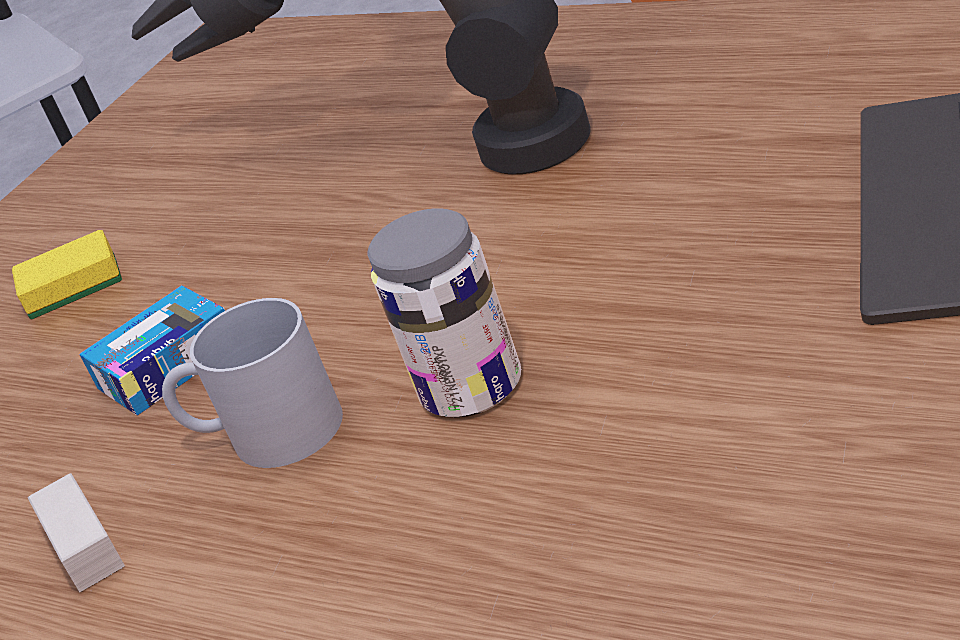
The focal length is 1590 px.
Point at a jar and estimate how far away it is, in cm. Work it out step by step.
Position in the image: (444, 312)
Endpoints: (409, 214), (477, 413)
Size in the image = √((477 - 409)² + (413 - 214)²) = 210 px
True size ≈ 15.7 cm
Distance from the camera = focal length × true size / size in the image = 1590 × 15.7 / 210 = 118.9 cm
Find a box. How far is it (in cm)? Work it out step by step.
Position in the image: (149, 349)
Endpoints: (100, 390), (222, 307)
Size in the image = √((222 - 100)² + (390 - 307)²) = 148 px
True size ≈ 12.7 cm
Distance from the camera = focal length × true size / size in the image = 1590 × 12.7 / 148 = 136.4 cm
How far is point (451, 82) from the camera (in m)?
1.68
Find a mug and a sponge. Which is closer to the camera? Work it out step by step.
Mug: at (263, 393), depth ≈ 118.1 cm
Sponge: at (66, 274), depth ≈ 150.8 cm
Compare the depths: 118.1 < 150.8
Answer: mug
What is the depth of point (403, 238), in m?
1.16
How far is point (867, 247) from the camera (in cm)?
121.5
